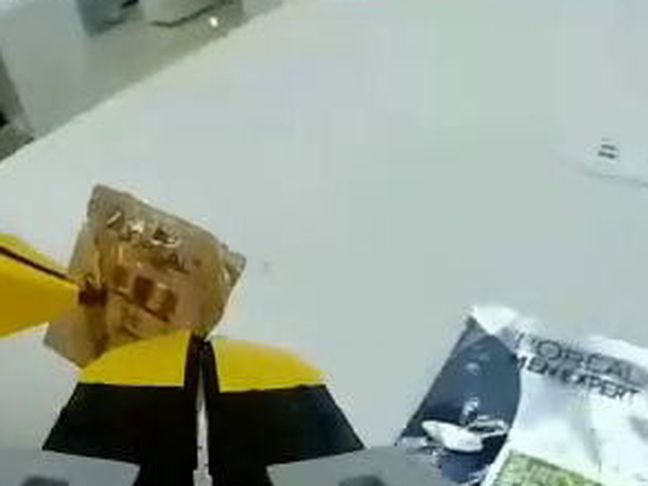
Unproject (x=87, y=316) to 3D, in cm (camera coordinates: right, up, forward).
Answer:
(-7.3, -2.6, 13.5)

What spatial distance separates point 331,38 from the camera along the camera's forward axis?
527 millimetres

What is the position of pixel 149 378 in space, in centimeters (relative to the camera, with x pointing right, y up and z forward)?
(-3.6, -3.1, 9.5)

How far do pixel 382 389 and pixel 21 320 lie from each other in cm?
14.9

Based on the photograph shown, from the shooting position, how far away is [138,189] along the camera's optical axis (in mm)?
332

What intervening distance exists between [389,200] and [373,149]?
0.060 meters

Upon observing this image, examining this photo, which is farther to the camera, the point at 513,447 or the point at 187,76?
the point at 187,76

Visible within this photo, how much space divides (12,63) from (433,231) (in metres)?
1.837

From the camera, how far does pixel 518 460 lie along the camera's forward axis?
159mm

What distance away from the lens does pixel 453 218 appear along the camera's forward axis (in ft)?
0.926

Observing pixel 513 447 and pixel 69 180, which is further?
pixel 69 180

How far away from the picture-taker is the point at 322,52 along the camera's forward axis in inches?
19.45

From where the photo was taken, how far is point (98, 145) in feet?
1.264

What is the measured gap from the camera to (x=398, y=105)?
1.267 ft

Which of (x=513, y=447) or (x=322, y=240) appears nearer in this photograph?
(x=513, y=447)

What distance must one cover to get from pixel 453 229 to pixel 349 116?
0.513 feet

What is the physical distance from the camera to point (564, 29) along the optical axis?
47.2 cm

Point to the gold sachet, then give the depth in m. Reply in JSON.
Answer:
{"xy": [140, 271], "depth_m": 0.131}
